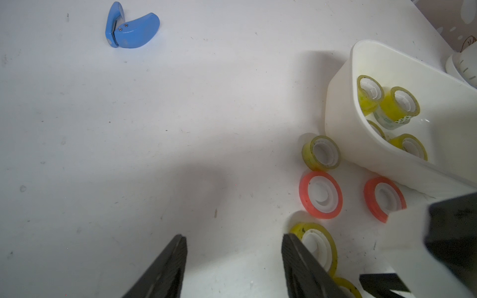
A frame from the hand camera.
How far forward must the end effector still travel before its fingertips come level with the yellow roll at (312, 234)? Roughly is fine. 5 centimetres along the approach axis.
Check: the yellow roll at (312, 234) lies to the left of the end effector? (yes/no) no
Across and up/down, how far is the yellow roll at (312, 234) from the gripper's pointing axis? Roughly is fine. Move the gripper 8 centimetres to the right and 7 centimetres down.
